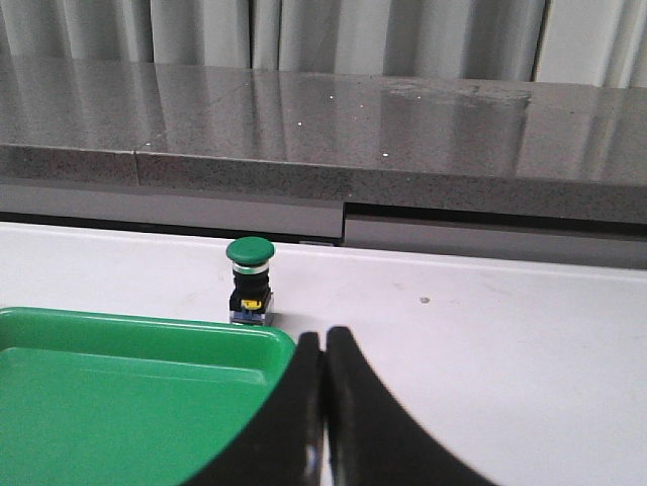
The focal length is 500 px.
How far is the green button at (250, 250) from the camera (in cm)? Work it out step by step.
Physical size ≈ 3.7 cm
Edge pixels: (226, 250), (274, 250)
Apparent size = 274 - 226 = 48 px
Distance = focal length · physical size / apparent size = 500 · 3.7 / 48 = 38.5 cm
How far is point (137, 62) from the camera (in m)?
1.041
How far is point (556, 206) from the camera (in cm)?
50.0
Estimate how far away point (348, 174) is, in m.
0.512
